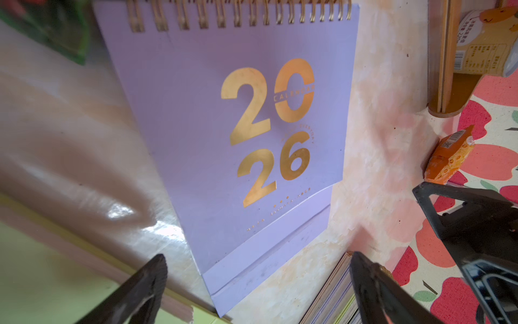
The gap from the gripper tips to the lavender calendar is around 9.1 centimeters.
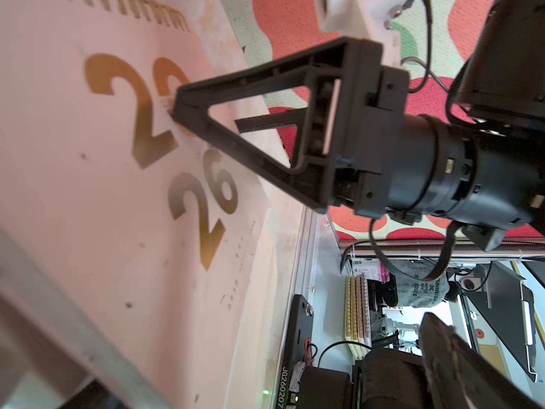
The gap from the gripper tips to the pale peach calendar is around 11.6 centimeters.
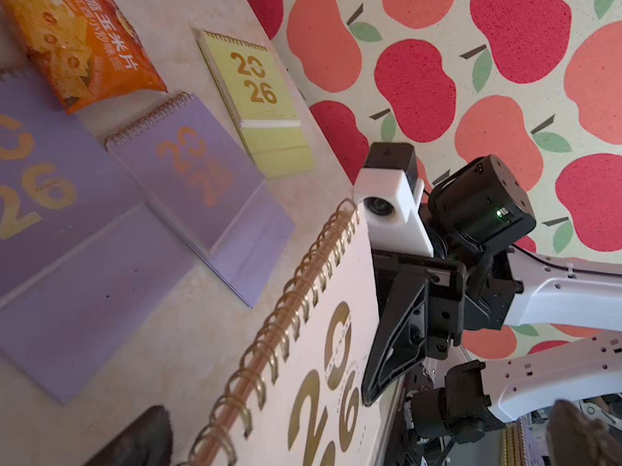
The gap from the gripper tips to the orange snack packet is around 39.1 centimeters.
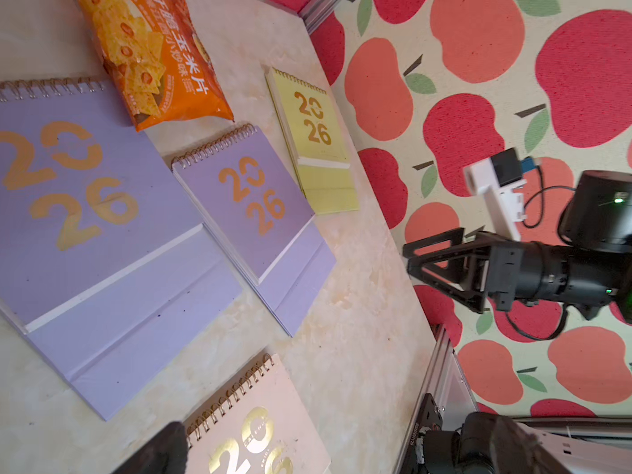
The gap from the gripper tips to the orange snack packet is around 31.8 centimeters.
